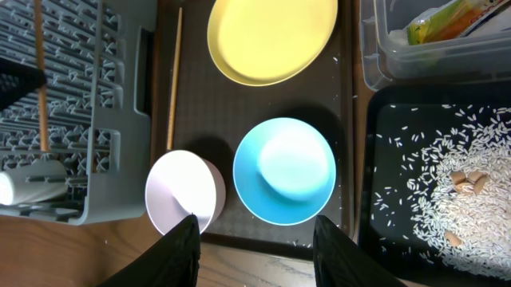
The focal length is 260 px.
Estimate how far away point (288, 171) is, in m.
0.33
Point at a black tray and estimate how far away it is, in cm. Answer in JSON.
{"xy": [433, 118], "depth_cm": 27.5}
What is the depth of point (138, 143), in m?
0.42
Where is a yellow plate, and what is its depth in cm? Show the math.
Location: (268, 34)
Endpoints: (207, 43), (326, 43)
Size in the image = 326 - 207 = 119 px
Actual size: about 17.1 cm
Distance = focal length * actual size / size in the image = 260 * 17.1 / 119 = 37.4 cm
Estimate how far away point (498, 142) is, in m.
0.25
